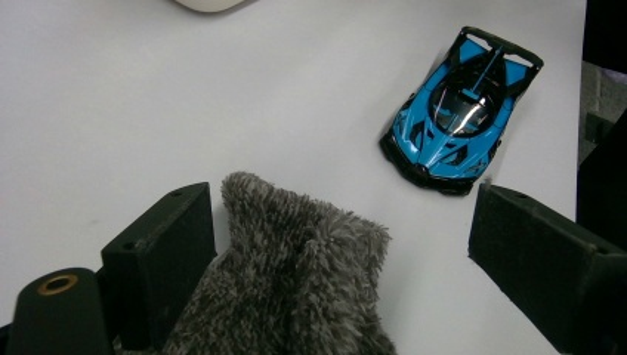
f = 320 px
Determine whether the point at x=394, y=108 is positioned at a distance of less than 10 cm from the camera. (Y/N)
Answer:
N.
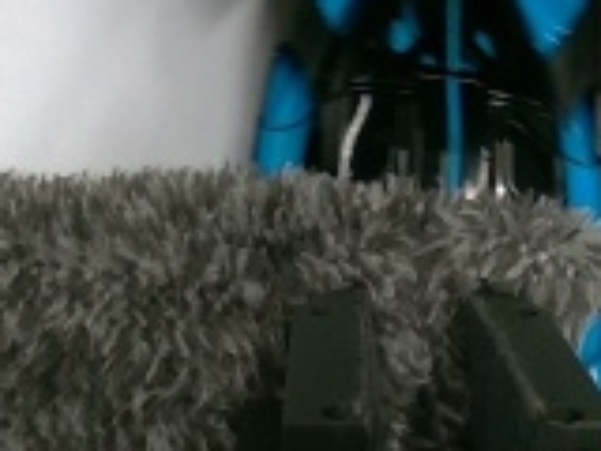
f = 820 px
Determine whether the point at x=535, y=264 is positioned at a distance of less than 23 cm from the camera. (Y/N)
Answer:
Y.
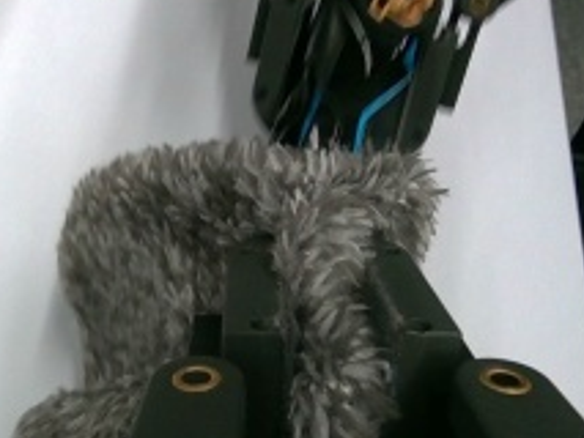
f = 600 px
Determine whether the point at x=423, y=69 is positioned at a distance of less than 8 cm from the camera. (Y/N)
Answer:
N.
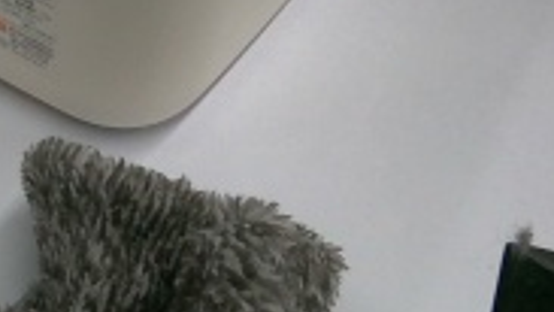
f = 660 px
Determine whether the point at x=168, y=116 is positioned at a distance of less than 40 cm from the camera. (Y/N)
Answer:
Y.
